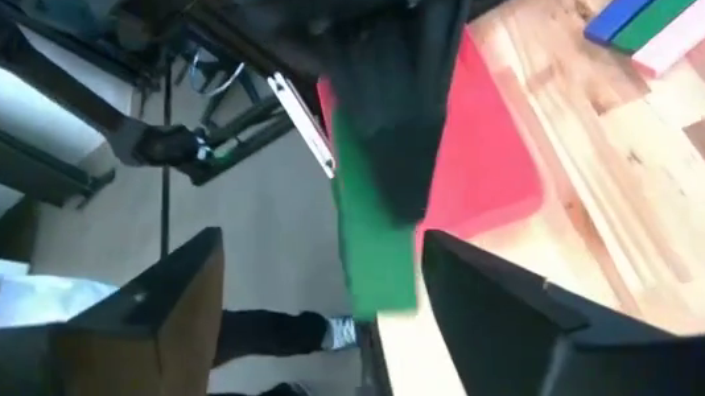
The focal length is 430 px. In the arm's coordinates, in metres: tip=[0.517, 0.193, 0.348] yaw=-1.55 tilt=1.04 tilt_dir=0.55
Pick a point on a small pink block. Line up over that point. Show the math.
Small pink block: at (687, 32)
Spot straight below the gripper: (590, 346)
Gap right in the image ≈ 0.140 m
Gap up in the image ≈ 0.241 m
Image right, in the arm's axes = (cos(yaw), sin(yaw)) = (cos(-1.55), sin(-1.55)) = (0.021, -1.000)
Image up, in the arm's axes = (-sin(yaw), cos(yaw)) = (1.000, 0.021)
Move = gap right × image right + gap up × image up = 0.140 × (0.021, -1.000) + 0.241 × (1.000, 0.021) = (0.244, -0.135) m
Target = tip + move = (0.517, 0.193) + (0.244, -0.135) = (0.761, 0.058) m
Distance to move = √(0.244² + (-0.135)²) = 0.279 m
Lined up before the move (within 0.02 m)? 0.279 ≥ 0.02, so no
